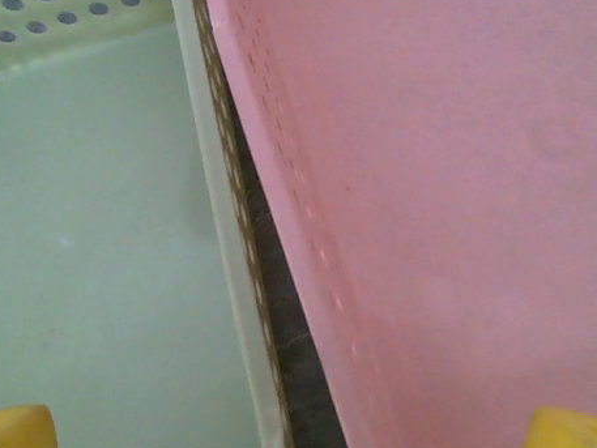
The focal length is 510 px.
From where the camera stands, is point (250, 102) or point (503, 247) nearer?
point (250, 102)

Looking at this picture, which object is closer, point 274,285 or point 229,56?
point 229,56

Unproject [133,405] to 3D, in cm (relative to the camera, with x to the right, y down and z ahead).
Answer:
(-6.7, 7.4, 20.4)

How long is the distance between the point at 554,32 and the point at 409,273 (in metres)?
0.117

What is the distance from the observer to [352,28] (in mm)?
223

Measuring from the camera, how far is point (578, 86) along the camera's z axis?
0.208 metres

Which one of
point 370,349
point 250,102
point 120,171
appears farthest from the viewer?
point 120,171

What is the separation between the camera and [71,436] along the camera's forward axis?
204mm

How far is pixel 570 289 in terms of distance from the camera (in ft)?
0.632

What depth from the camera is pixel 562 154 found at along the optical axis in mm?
203

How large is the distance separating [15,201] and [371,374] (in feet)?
0.572

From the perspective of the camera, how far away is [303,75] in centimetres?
22.2

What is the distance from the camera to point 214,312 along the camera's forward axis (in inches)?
8.18

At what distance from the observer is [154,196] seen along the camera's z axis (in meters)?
0.222

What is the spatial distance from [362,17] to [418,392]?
6.20 inches

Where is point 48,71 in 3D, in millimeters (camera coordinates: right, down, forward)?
(-118, -72, 240)

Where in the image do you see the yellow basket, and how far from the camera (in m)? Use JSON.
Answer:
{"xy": [35, 257], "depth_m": 0.223}

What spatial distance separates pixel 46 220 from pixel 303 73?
0.131m
